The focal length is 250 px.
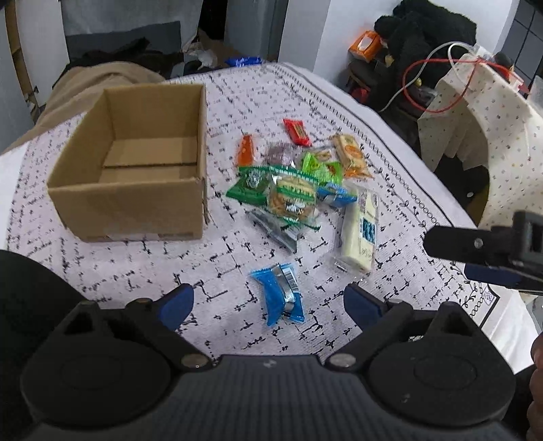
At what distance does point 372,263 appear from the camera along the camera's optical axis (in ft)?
0.93

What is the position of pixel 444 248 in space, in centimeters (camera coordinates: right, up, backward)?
(9.5, -1.2, -11.2)

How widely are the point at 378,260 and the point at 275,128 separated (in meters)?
0.27

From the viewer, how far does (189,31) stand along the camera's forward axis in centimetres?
145.8

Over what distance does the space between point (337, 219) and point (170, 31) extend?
1967mm

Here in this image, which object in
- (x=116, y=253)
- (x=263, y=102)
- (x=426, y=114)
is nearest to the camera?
(x=116, y=253)

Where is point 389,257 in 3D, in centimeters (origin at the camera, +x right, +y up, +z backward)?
(15.5, -4.1, -29.7)

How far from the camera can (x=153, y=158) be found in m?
0.33

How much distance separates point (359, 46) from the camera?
2.661 feet

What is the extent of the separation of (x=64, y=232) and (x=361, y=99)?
96.8 cm

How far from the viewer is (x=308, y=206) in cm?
26.9

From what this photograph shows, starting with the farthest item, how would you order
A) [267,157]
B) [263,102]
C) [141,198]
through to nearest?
[263,102] > [267,157] > [141,198]

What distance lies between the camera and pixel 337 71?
0.93m

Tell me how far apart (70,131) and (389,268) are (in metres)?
0.59

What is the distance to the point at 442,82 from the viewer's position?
395 mm

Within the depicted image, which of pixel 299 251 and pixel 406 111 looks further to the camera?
pixel 406 111

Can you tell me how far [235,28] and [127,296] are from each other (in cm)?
170.6

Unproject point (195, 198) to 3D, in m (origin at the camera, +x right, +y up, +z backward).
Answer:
(-0.064, 0.023, -0.213)

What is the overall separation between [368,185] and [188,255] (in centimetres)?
27.9

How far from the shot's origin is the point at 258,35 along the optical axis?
1.14 m

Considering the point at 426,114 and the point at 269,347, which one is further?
the point at 426,114

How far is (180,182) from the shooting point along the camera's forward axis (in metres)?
0.19

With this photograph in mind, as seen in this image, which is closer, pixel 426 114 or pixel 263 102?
pixel 263 102
